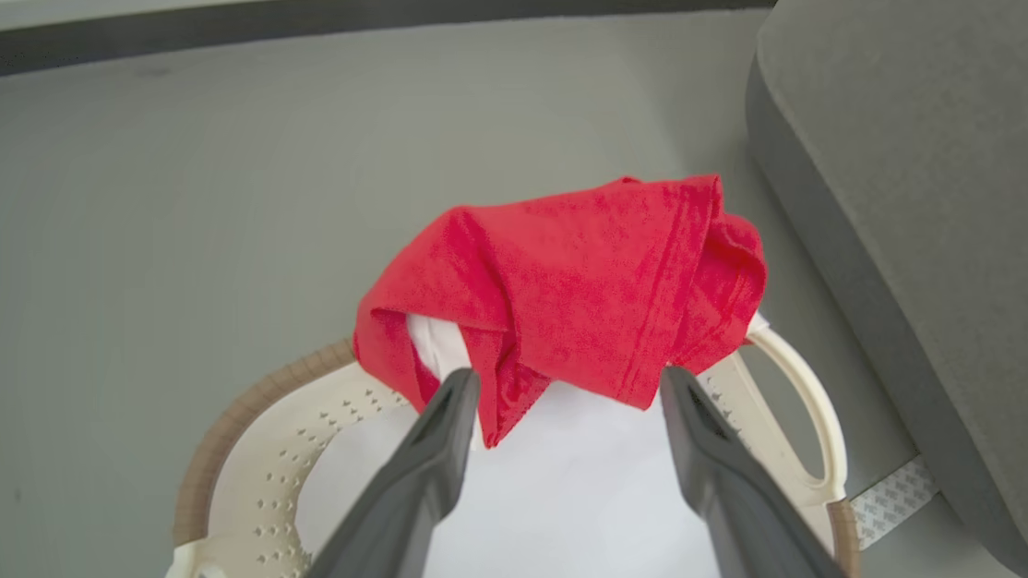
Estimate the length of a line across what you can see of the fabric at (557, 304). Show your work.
Physical size ~ 20.4 cm
Edges: (357, 357), (760, 252)
Size in the image = sqrt((760 - 357)**2 + (357 - 252)**2) = 416 px
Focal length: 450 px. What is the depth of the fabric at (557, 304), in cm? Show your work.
Depth = focal length * physical size / size in the image = 450 * 20.4 / 416 = 22.1 cm
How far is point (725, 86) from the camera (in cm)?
55.9
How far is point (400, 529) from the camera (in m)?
0.07
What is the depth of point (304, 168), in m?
0.40
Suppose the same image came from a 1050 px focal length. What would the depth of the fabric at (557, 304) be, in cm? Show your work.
Depth = focal length * physical size / size in the image = 1050 * 20.4 / 416 = 51.5 cm
